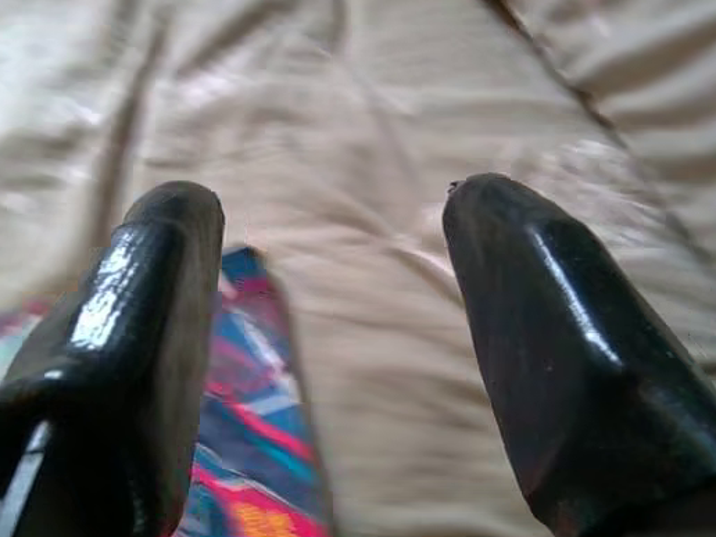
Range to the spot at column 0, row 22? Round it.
16 inches
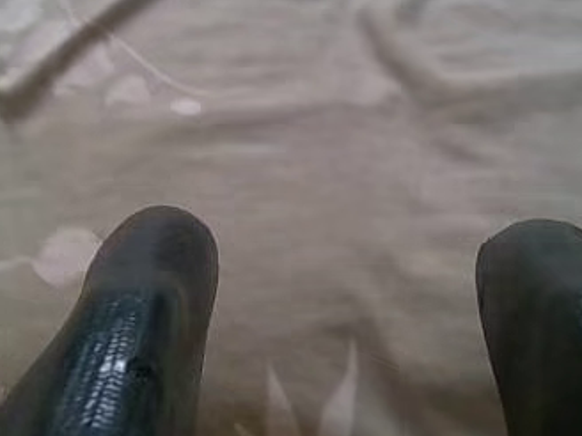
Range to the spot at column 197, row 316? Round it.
3 inches
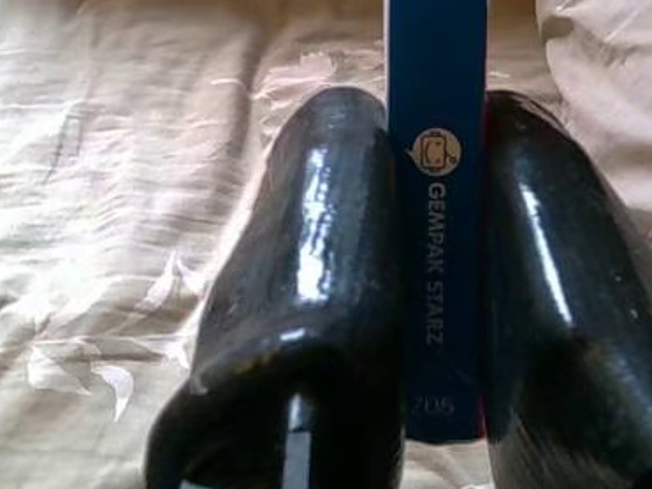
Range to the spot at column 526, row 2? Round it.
22 inches
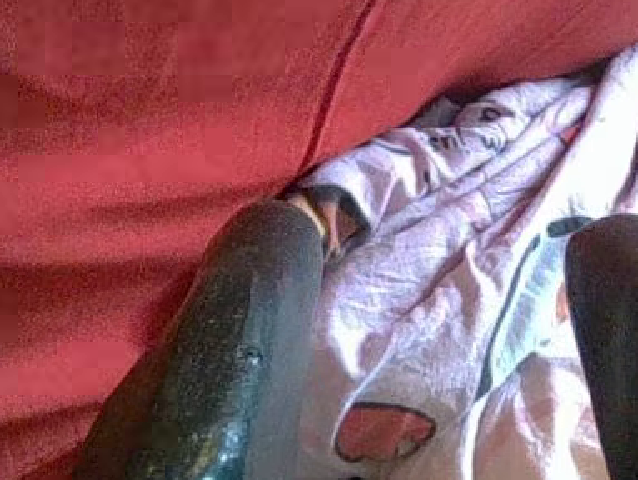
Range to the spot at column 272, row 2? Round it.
7 inches
